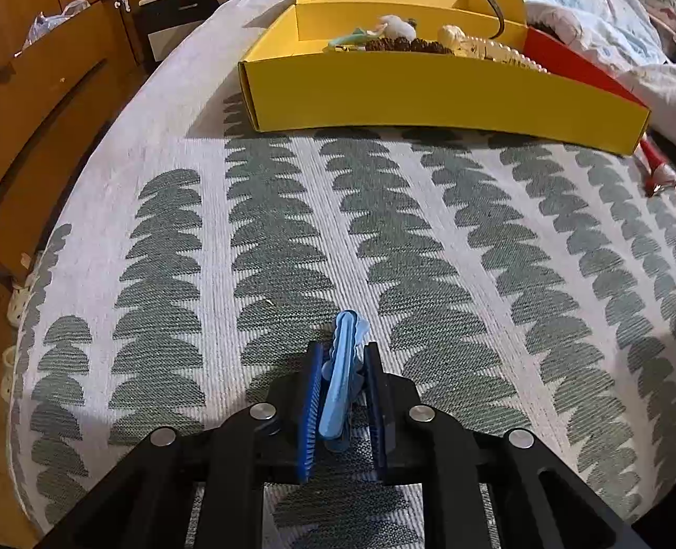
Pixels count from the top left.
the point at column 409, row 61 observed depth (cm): 16.2
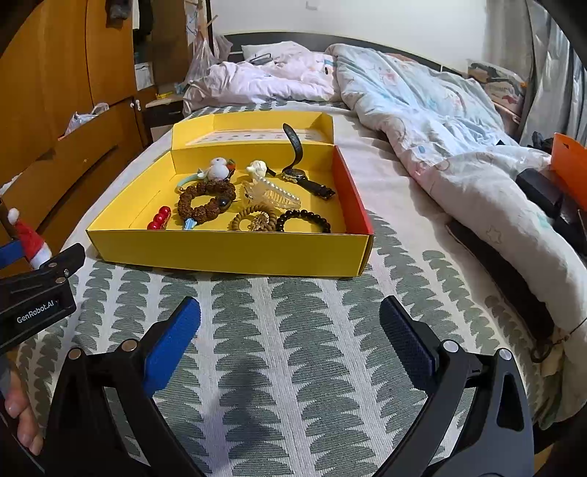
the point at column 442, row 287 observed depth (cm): 21.9
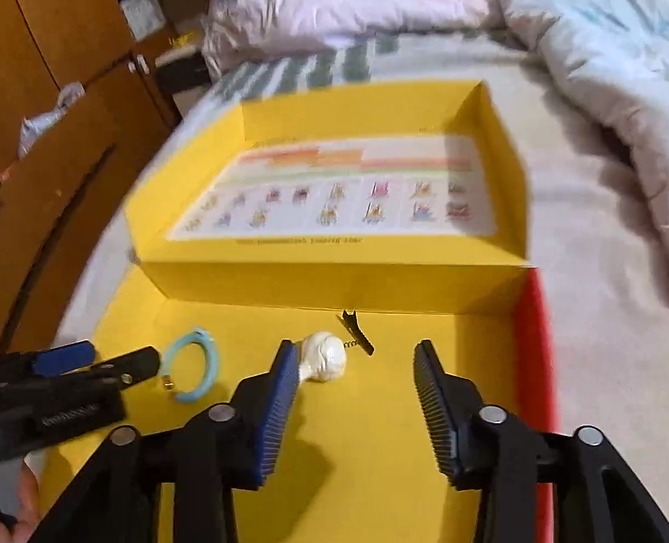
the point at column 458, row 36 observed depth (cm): 54.3
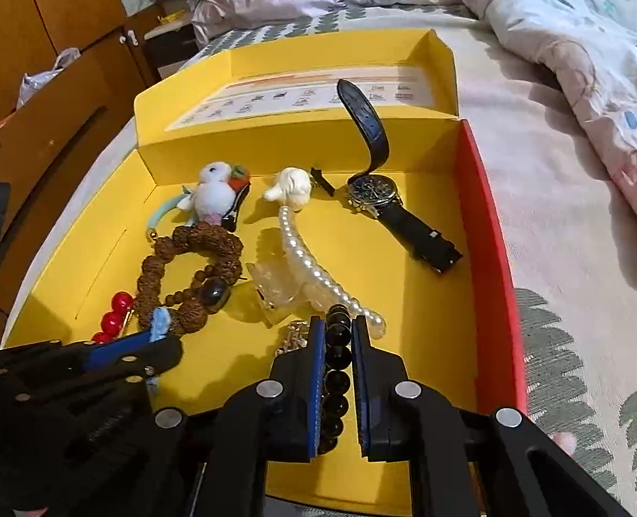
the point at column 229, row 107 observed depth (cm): 32.8
